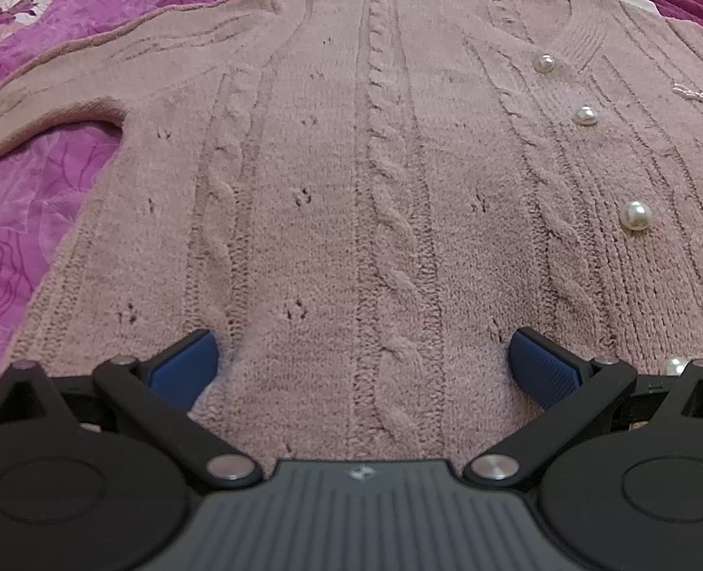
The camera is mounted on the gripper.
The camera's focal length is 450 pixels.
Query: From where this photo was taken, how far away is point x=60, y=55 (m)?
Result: Maybe 0.279 m.
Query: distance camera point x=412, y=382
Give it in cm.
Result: That's 13.5 cm.
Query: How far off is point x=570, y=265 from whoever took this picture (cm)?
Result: 15.3 cm.
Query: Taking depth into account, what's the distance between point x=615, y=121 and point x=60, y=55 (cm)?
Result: approx 40.2 cm
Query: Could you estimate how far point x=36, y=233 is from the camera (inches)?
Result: 6.8 in or so.
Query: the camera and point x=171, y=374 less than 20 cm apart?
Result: Yep.
